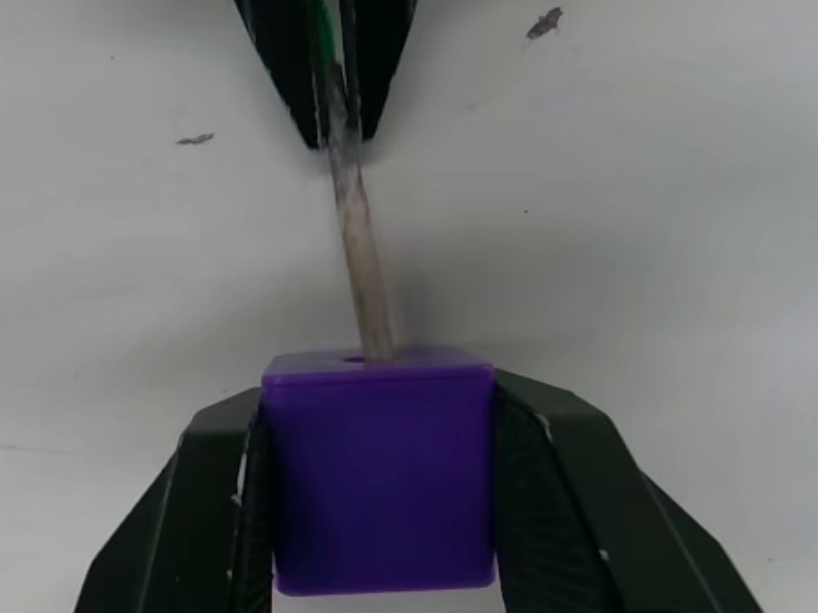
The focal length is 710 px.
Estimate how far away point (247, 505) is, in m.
0.069
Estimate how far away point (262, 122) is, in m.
0.116
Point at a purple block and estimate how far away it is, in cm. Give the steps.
Pixel: (381, 445)
Opposite edges: (378, 365), (385, 589)
Apparent size = √((385 − 378)² + (589 − 365)²) = 224 px
Real size ≈ 2.8 cm
Depth = focal length × real size ÷ apparent size = 710 × 2.8 ÷ 224 = 8.9 cm
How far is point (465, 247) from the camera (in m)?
0.115
